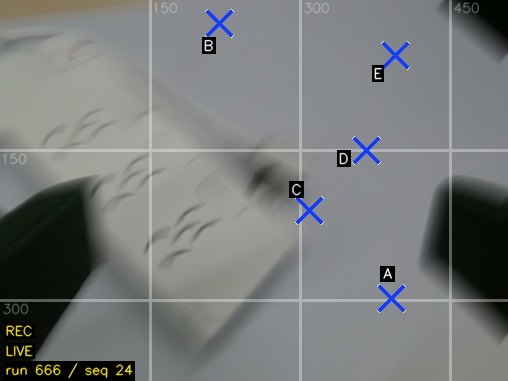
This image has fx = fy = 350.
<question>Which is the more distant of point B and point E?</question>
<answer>Point E is further away.</answer>
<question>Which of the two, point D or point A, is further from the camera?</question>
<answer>Point D is farther.</answer>
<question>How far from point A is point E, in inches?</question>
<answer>Somewhere around 10.9 inches.</answer>
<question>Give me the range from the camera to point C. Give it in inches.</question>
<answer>Looks like 9.6 inches.</answer>
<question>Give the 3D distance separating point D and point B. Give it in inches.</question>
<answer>roughly 7.2 inches</answer>
